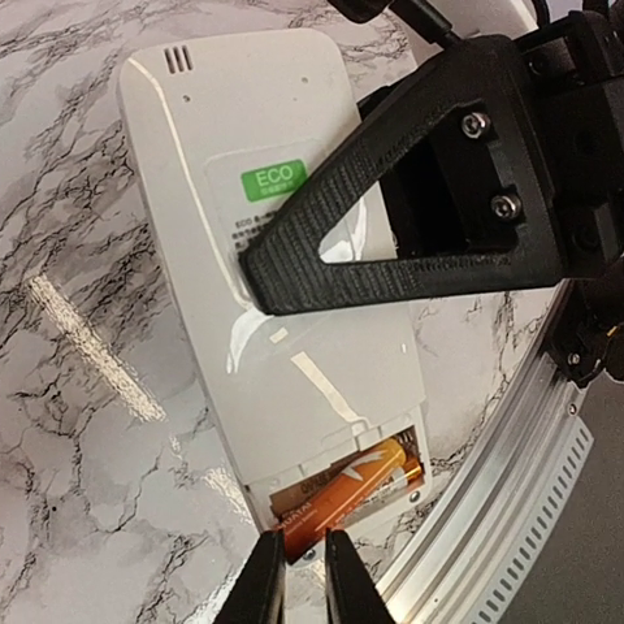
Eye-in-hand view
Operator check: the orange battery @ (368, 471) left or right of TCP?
I'd say right.

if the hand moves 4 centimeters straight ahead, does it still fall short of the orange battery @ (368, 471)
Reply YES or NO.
NO

